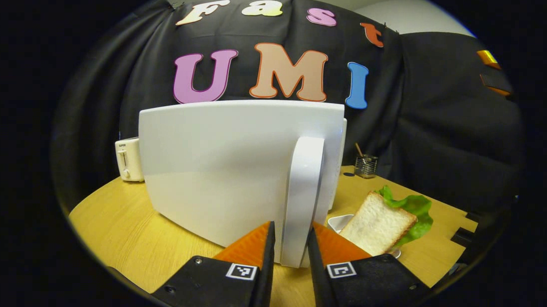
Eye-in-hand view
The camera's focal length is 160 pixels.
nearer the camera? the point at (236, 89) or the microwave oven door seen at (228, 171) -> the microwave oven door seen at (228, 171)
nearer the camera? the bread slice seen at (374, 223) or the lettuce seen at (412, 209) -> the lettuce
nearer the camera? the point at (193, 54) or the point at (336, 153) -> the point at (336, 153)
